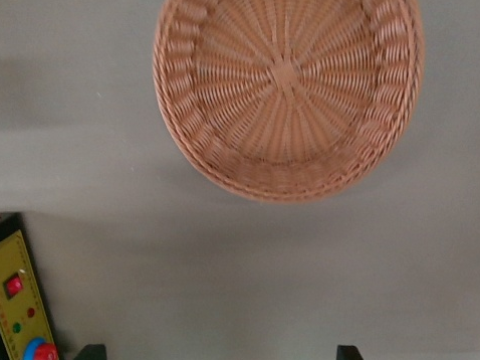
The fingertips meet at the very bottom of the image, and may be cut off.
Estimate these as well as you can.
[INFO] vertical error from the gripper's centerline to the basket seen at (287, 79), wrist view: 18cm up
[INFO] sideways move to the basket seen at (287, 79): 5cm to the right
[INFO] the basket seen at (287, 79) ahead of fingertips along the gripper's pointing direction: 34cm
